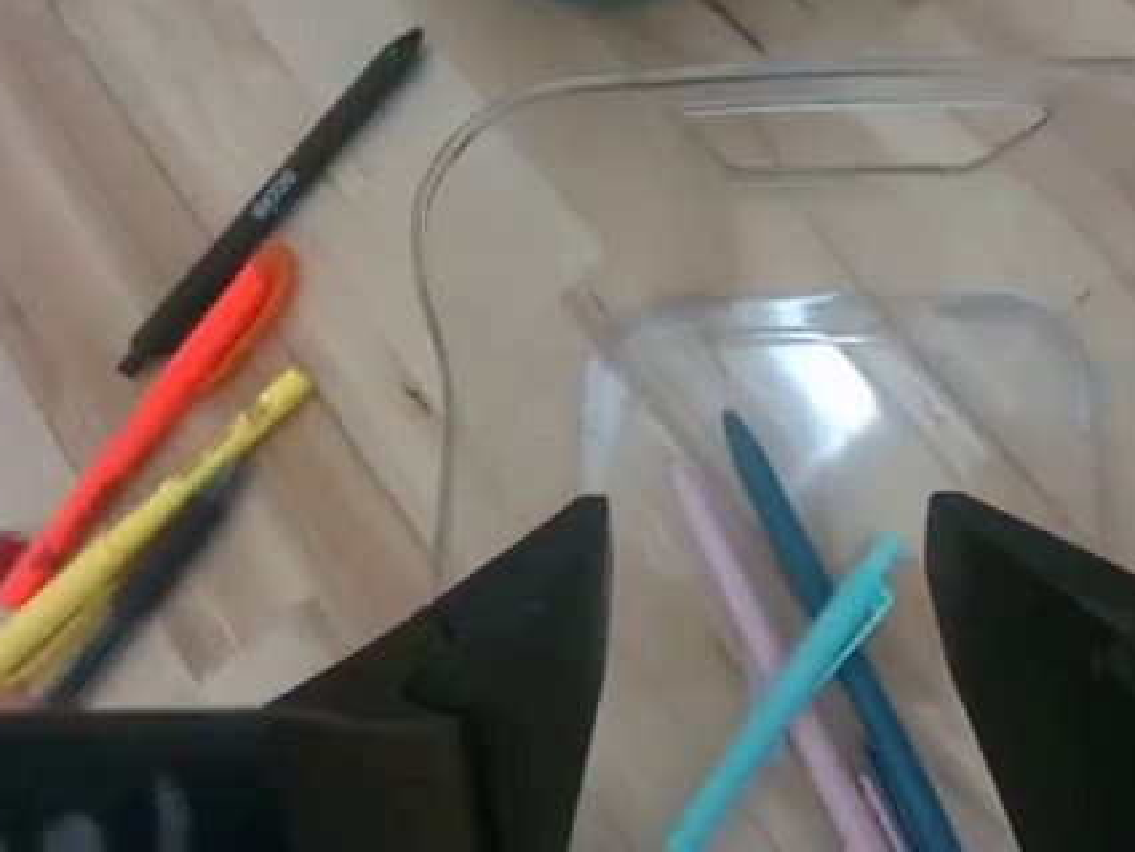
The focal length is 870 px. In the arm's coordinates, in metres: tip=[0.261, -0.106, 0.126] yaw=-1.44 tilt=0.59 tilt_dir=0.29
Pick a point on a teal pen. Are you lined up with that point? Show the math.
Teal pen: at (853, 612)
Where the gripper would land: (775, 550)
Gap right in the image ≈ 0.021 m
Gap up in the image ≈ -0.017 m
Image right, in the arm's axes = (cos(yaw), sin(yaw)) = (cos(-1.44), sin(-1.44)) = (0.130, -0.991)
Image up, in the arm's axes = (-sin(yaw), cos(yaw)) = (0.991, 0.130)
Move = gap right * image right + gap up * image up = 0.021 * (0.130, -0.991) + (-0.017) * (0.991, 0.130) = (-0.014, -0.023) m
Goal = tip + move = (0.261, -0.106) + (-0.014, -0.023) = (0.247, -0.129) m
Distance to move = sqrt((-0.014)^2 + (-0.023)^2) = 0.027 m
Lined up (within 0.02 m)? 0.027 >= 0.02, so no
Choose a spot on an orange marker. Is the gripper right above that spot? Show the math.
Orange marker: at (247, 308)
Where the gripper would land: (775, 550)
Gap right in the image ≈ -0.163 m
Gap up in the image ≈ 0.074 m
Image right, in the arm's axes = (cos(yaw), sin(yaw)) = (cos(-1.44), sin(-1.44)) = (0.130, -0.991)
Image up, in the arm's axes = (-sin(yaw), cos(yaw)) = (0.991, 0.130)
Move = gap right * image right + gap up * image up = -0.163 * (0.130, -0.991) + 0.074 * (0.991, 0.130) = (0.052, 0.171) m
Goal = tip + move = (0.261, -0.106) + (0.052, 0.171) = (0.313, 0.065) m
Distance to move = sqrt(0.052^2 + 0.171^2) = 0.179 m
Lined up (within 0.02 m)? 0.179 >= 0.02, so no
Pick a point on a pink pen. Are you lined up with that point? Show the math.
Pink pen: at (853, 813)
Where the gripper would land: (775, 550)
Gap right in the image ≈ 0.019 m
Gap up in the image ≈ -0.069 m
Image right, in the arm's axes = (cos(yaw), sin(yaw)) = (cos(-1.44), sin(-1.44)) = (0.130, -0.991)
Image up, in the arm's axes = (-sin(yaw), cos(yaw)) = (0.991, 0.130)
Move = gap right * image right + gap up * image up = 0.019 * (0.130, -0.991) + (-0.069) * (0.991, 0.130) = (-0.066, -0.028) m
Goal = tip + move = (0.261, -0.106) + (-0.066, -0.028) = (0.195, -0.134) m
Distance to move = sqrt((-0.066)^2 + (-0.028)^2) = 0.072 m
Lined up (within 0.02 m)? 0.072 >= 0.02, so no
